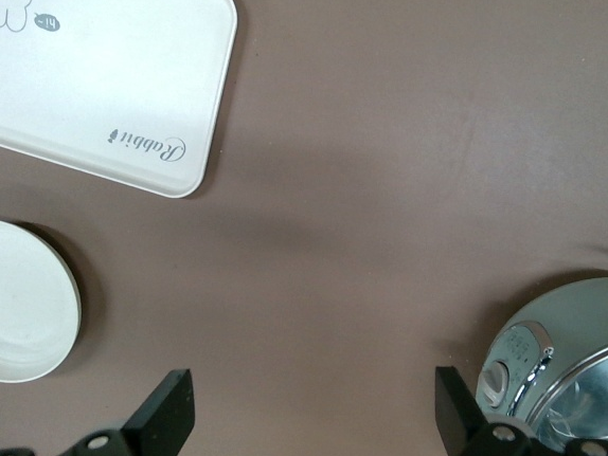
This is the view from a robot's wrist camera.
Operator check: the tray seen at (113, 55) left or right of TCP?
left
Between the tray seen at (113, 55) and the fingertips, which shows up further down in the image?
the fingertips
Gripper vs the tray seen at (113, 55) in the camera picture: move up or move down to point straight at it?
up
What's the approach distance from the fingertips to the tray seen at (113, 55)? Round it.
about 0.29 m
